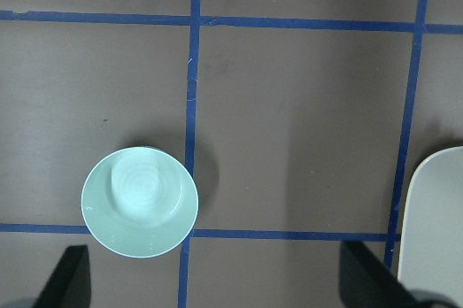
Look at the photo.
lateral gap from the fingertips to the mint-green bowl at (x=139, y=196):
6.0 centimeters to the left
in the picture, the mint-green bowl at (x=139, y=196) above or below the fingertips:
above
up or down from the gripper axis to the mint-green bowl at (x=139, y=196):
down
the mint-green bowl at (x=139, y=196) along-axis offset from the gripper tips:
29.1 centimeters
